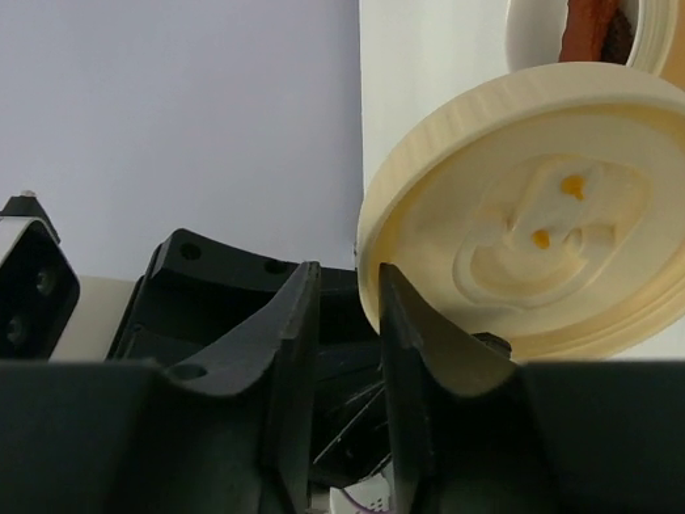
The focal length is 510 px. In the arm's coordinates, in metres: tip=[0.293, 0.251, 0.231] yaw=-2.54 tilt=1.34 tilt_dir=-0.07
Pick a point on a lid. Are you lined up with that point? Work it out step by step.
Lid: at (569, 205)
Going straight down, the gripper lands at: (462, 259)
Offset right in the image ≈ 0.011 m
Offset up in the image ≈ 0.018 m
Image right, in the arm's axes = (cos(yaw), sin(yaw)) = (cos(-2.54), sin(-2.54)) = (-0.824, -0.566)
Image up, in the arm's axes = (-sin(yaw), cos(yaw)) = (0.566, -0.824)
Move = offset right × image right + offset up × image up = 0.011 × (-0.824, -0.566) + 0.018 × (0.566, -0.824) = (0.001, -0.021) m
Target = tip + move = (0.293, 0.251) + (0.001, -0.021) = (0.294, 0.230) m
Length of the move = √(0.001² + (-0.021)²) = 0.021 m
Lined up (within 0.02 m)? 0.021 ≥ 0.02, so no
